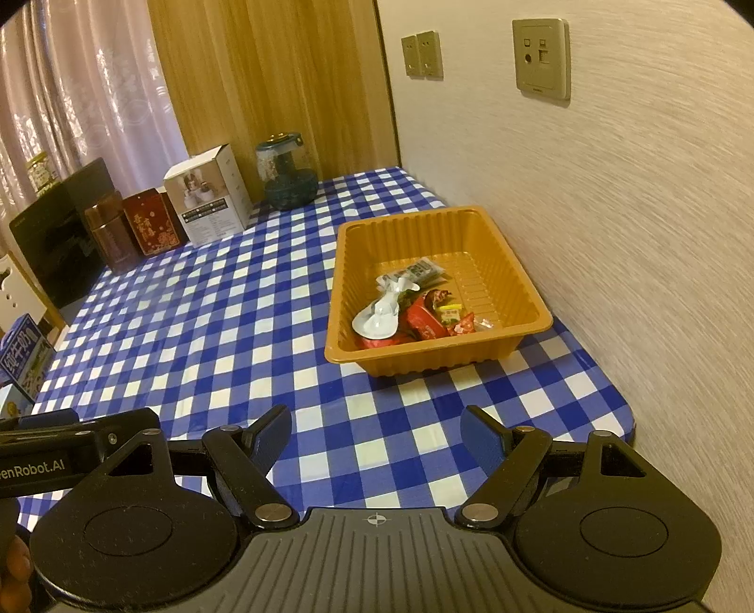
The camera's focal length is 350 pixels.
Q1. Which way should I slide the picture under the crop box to centre the box at [205, 188], left or right?
A1. right

Q2. To reach the box at [205, 188] from the image centre, should the gripper move away from or towards the image's right edge?
A2. away from

Q3. To set a cup down right next to the blue-and-white checked cloth at [210, 335], which side of the image should it go on, left or right?
A3. left

